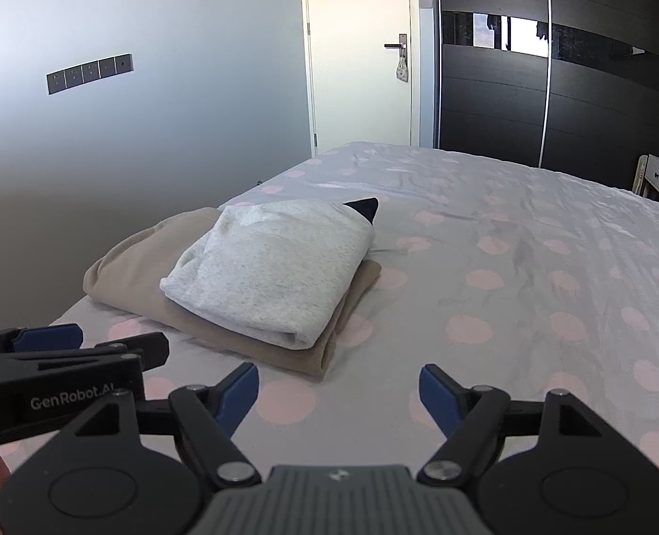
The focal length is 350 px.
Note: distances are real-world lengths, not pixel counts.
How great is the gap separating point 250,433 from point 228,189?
1.983 meters

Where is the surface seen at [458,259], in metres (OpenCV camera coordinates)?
(0.256, -0.019, 0.673)

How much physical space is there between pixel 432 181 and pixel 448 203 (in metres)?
0.190

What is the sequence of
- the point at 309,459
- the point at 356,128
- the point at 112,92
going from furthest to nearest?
the point at 356,128 > the point at 112,92 > the point at 309,459

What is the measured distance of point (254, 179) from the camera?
2324mm

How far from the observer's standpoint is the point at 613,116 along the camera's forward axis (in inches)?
61.19

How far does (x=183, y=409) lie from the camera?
77 mm

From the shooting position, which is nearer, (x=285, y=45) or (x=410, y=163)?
(x=410, y=163)

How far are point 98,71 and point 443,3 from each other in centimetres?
208.4

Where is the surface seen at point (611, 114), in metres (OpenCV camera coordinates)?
(1.795, -1.022, 1.559)

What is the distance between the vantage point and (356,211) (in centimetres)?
65.1

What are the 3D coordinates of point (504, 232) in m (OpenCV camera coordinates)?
(0.415, -0.088, 0.764)

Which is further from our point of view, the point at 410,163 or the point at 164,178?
the point at 164,178

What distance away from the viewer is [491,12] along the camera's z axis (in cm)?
166.0

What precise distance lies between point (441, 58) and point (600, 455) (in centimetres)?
254.5

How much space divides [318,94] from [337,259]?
2427 millimetres

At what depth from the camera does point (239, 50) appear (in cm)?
182.6

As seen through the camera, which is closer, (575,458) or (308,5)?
(575,458)

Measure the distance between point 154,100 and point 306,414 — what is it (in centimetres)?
171.0

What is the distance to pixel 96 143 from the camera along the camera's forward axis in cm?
126.9

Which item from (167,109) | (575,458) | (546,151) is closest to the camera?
(575,458)

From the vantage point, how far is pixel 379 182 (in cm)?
107.2

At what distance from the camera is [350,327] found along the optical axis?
0.516 metres
